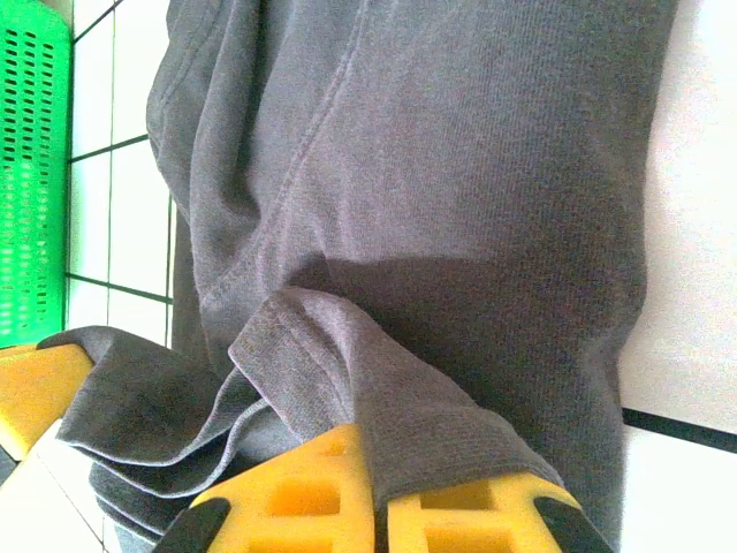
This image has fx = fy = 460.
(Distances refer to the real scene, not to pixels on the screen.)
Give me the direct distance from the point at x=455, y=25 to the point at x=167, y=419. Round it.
Straight line: 15 cm.
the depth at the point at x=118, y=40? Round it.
The point at x=118, y=40 sits about 32 cm away.
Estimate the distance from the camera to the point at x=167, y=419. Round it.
I'd estimate 15 cm.
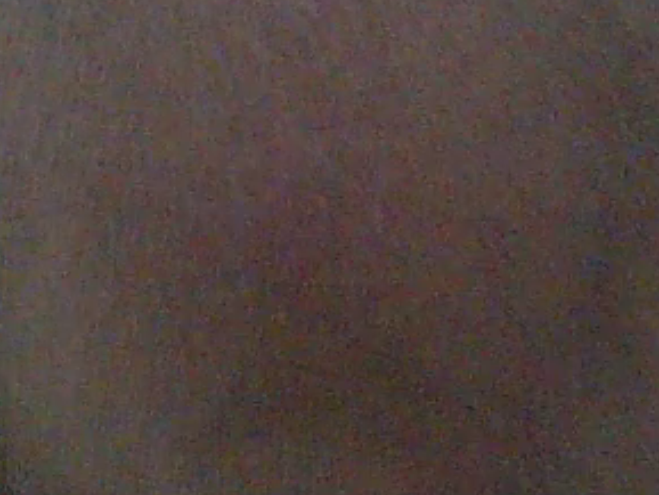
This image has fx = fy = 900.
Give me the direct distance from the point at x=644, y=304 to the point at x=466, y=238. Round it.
Straight line: 2 cm.
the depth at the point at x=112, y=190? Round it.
The point at x=112, y=190 sits about 9 cm away.
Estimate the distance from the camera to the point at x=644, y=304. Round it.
I'd estimate 9 cm.
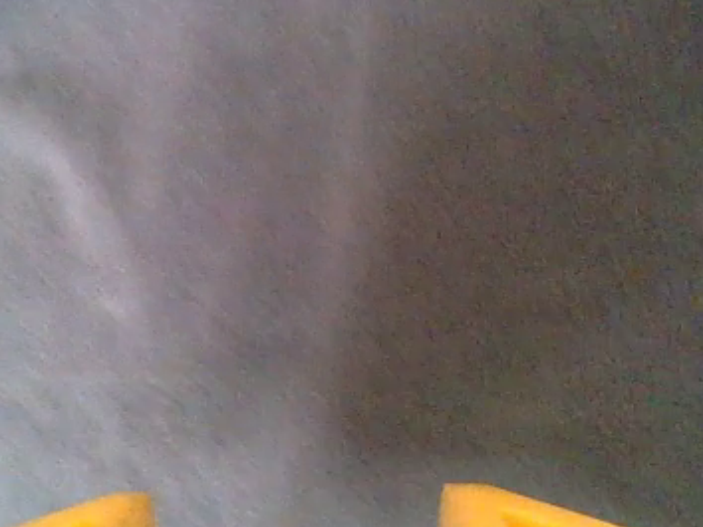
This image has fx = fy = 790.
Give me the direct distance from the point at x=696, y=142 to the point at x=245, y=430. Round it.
Straight line: 9 cm.
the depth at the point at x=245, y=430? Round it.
The point at x=245, y=430 sits about 15 cm away.
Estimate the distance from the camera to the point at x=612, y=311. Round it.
I'd estimate 12 cm.
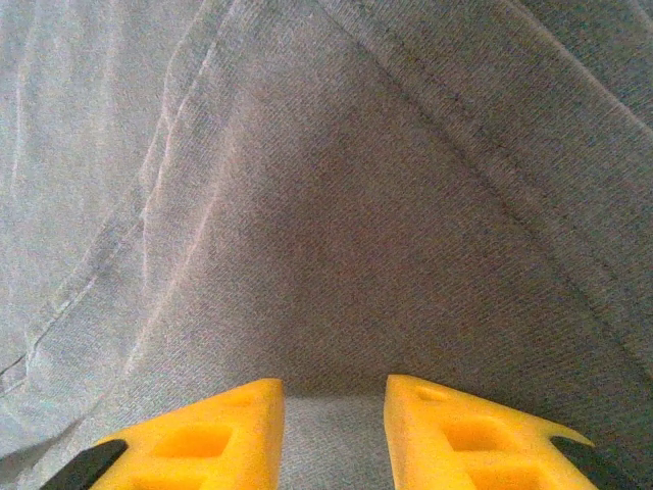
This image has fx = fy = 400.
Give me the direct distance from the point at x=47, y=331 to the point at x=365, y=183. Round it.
Straight line: 15 cm.
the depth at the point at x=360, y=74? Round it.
The point at x=360, y=74 sits about 9 cm away.
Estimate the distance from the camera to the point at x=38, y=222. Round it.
I'd estimate 17 cm.
